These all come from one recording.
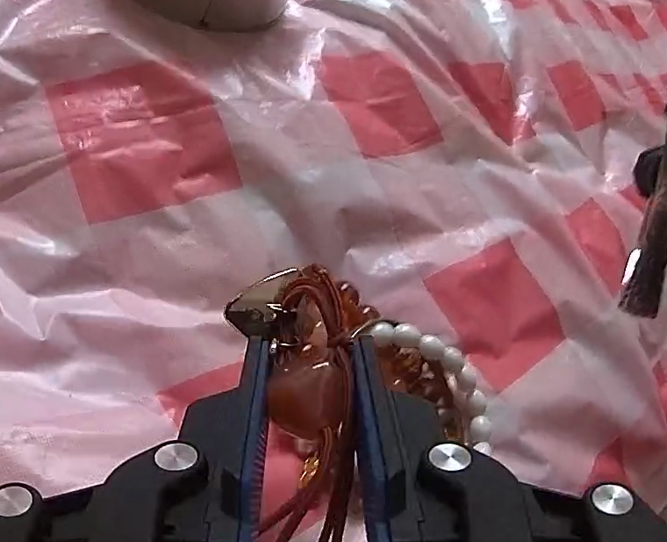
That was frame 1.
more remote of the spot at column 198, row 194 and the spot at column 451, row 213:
The spot at column 451, row 213
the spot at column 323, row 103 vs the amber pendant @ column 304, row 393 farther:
The spot at column 323, row 103
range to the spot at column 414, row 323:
7.8 inches
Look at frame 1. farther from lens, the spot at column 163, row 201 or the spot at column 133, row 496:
The spot at column 163, row 201
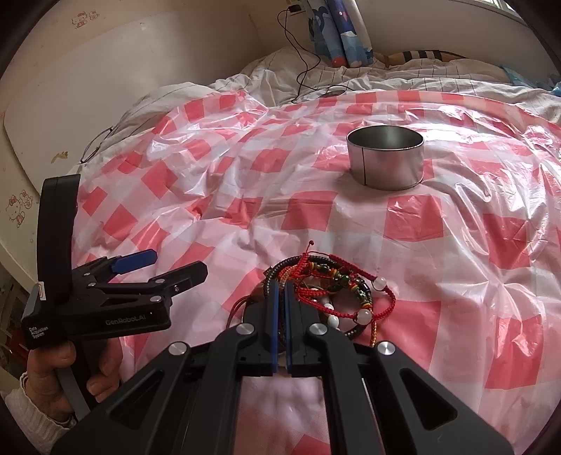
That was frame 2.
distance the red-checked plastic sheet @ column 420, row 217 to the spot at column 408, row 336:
4.3 inches
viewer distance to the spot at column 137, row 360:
5.9 inches
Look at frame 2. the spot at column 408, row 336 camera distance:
4.3 inches
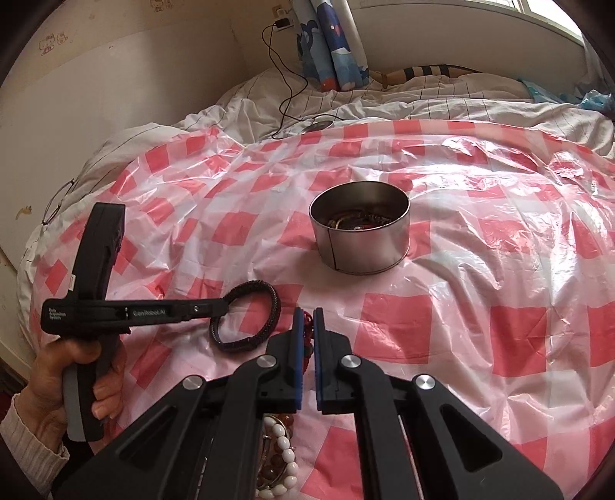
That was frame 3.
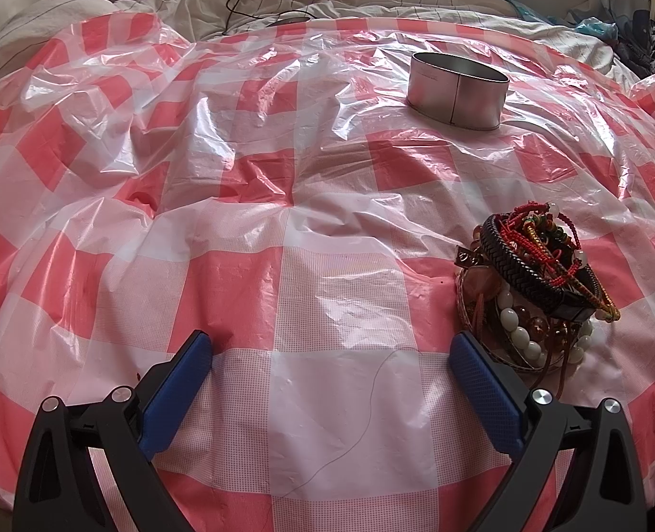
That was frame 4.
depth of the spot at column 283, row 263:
5.4 inches
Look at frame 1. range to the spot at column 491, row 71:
12.2 inches
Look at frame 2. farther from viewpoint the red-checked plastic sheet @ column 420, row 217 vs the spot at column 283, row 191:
The spot at column 283, row 191
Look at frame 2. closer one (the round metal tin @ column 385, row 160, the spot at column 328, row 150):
The round metal tin @ column 385, row 160
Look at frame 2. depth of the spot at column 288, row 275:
6.0 inches
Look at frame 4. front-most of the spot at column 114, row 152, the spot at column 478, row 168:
The spot at column 478, row 168
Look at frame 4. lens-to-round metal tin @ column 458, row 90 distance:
7.6 inches
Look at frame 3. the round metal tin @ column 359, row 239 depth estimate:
7.5 inches
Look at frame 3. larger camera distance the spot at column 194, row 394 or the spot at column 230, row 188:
The spot at column 230, row 188
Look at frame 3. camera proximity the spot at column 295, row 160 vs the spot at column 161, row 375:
The spot at column 161, row 375
